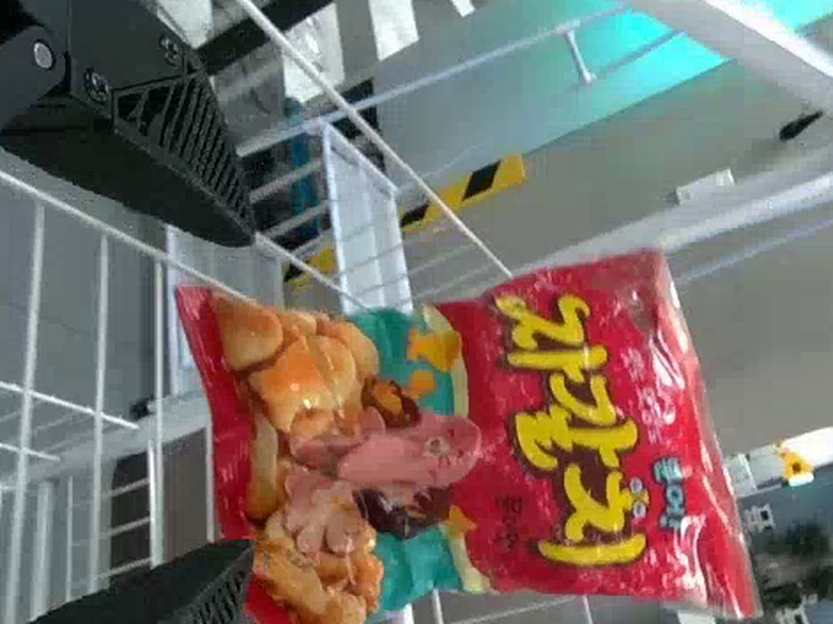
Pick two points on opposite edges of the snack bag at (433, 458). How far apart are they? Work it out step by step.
Actual size ≈ 20.6 cm
Edges: (218, 497), (706, 410)
Apparent size = √((706 − 218)² + (497 − 410)²) = 496 px
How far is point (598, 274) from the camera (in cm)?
33.0
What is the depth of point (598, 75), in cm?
160.4
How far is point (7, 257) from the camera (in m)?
1.235
